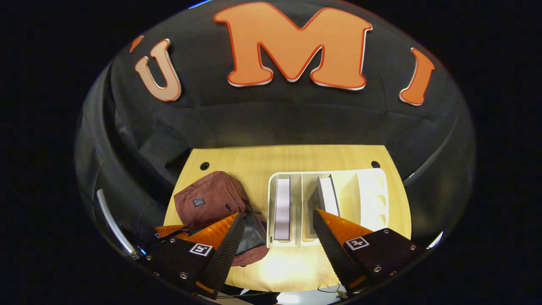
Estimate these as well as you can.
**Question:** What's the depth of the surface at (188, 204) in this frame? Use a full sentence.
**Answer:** In this image, the depth of the surface at (188, 204) is roughly 39.9 cm.

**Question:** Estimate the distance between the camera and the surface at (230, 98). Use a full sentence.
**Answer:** The surface at (230, 98) is at a depth of 36.4 cm.

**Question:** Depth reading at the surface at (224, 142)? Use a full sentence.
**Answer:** The camera depth at the surface at (224, 142) is 61.7 cm.

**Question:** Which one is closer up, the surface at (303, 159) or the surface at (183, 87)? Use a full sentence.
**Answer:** In this photo, of the surface at (303, 159) and the surface at (183, 87), the one closer to the camera is the surface at (183, 87).

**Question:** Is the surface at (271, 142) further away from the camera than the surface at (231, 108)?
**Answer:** yep

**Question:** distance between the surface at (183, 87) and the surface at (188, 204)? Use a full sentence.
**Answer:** From the surface at (183, 87) to the surface at (188, 204) it is 45.4 cm.

